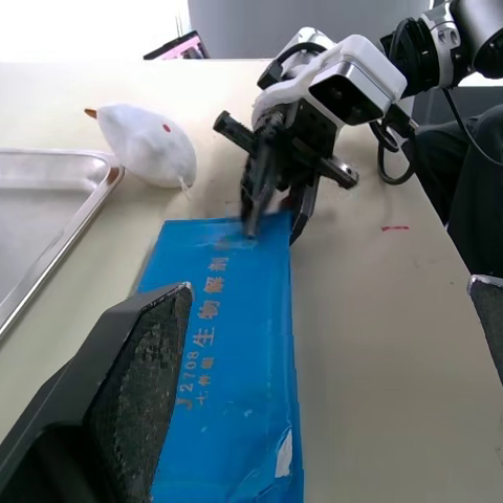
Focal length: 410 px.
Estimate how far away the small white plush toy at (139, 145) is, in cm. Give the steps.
Actual size: about 4.6 cm
Edges: (128, 168), (156, 113)
Size in pixels = sqrt((156 - 128)^2 + (168 - 113)^2) = 62 px
Distance = focal length * actual size / size in pixels = 410 * 4.6 / 62 = 30.4 cm
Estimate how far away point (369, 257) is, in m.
0.269
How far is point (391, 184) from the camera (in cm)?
34.2
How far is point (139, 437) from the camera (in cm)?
6.9
